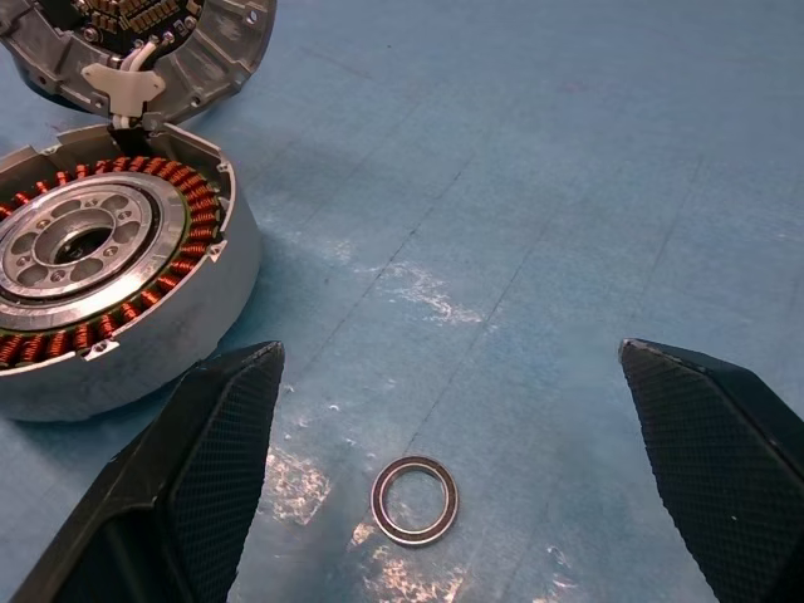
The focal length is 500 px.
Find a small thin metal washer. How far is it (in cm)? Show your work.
Pixel: (403, 465)
Edge pixels: (414, 456), (414, 545)
Apparent size = 545 - 456 = 89 px
Real size: about 2.1 cm
Depth = focal length * real size / apparent size = 500 * 2.1 / 89 = 11.8 cm
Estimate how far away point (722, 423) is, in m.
0.071
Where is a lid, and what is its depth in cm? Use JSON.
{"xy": [152, 62], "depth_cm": 15.9}
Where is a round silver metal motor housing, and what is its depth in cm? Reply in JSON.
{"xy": [93, 239], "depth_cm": 15.4}
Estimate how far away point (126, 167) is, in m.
0.169
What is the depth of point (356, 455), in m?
0.133
